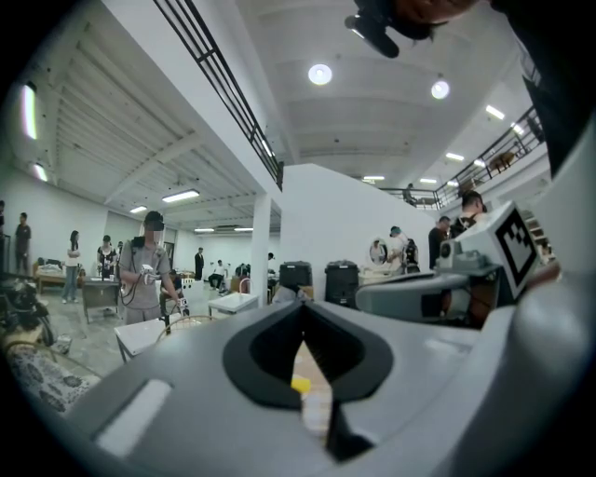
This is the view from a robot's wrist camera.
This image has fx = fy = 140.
> how much behind the point at <313, 198> is the point at <182, 246>
(Unit: m)
1.56
> how far between the point at <366, 164> and the point at <313, 198>
(Unit: m)
5.34
> please estimate depth for the point at <427, 239>
(Unit: m)
2.79
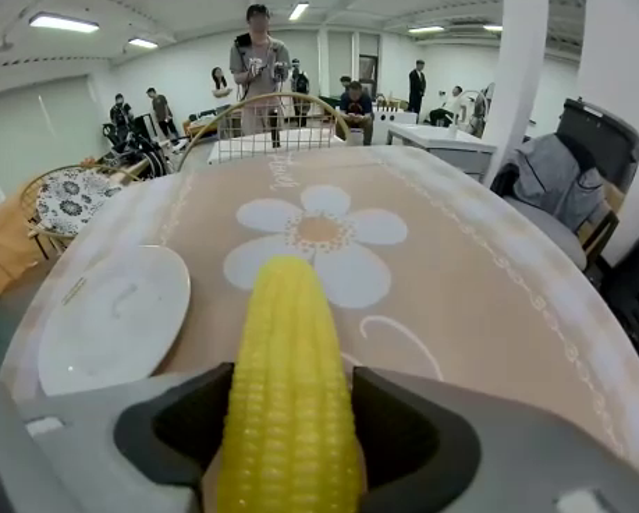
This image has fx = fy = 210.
> how much behind the point at <412, 133> is the point at <187, 127>
(Unit: m)
2.82
> how far between the point at <412, 133> and the point at <170, 257>
(Unit: m)
1.53
> please estimate depth for the point at <415, 266>
(Unit: m)
0.17
